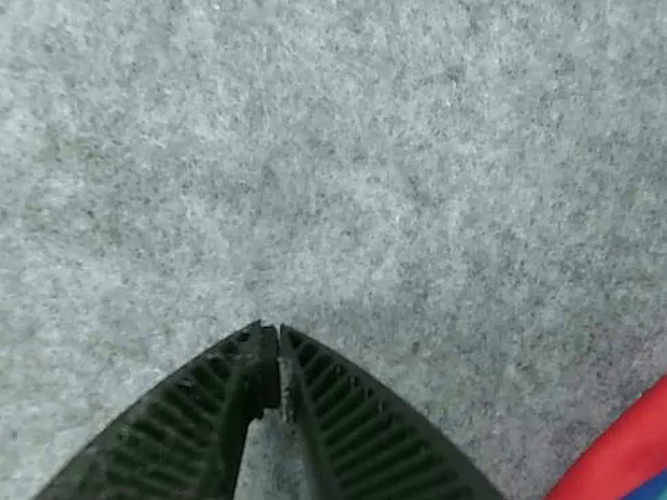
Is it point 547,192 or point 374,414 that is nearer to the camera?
point 374,414

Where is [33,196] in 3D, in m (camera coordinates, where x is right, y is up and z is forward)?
(-0.062, 0.011, 0.127)

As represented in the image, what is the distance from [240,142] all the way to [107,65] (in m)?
0.03

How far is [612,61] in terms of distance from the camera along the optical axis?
144 millimetres

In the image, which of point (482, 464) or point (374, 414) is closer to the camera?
point (374, 414)

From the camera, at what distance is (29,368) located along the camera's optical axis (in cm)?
12.4

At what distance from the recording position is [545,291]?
0.453 ft

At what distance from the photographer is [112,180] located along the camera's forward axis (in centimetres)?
12.9

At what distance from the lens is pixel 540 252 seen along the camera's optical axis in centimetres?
13.8

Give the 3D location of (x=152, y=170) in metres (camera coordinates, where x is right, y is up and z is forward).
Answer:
(-0.038, 0.017, 0.130)

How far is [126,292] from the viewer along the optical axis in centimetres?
12.7

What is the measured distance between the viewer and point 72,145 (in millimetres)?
128

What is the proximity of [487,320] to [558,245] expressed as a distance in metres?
0.02

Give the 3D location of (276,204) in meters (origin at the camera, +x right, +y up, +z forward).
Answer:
(-0.012, 0.010, 0.132)

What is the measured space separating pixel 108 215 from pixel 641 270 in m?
0.12

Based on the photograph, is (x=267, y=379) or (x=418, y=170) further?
(x=418, y=170)

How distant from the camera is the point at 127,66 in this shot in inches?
5.14

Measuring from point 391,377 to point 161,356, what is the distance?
49mm

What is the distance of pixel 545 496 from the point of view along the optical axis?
134 millimetres

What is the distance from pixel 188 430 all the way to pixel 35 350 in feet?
0.16
